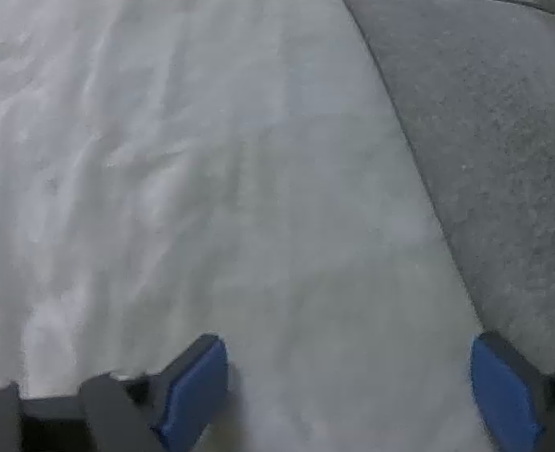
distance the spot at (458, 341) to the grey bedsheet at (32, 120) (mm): 198
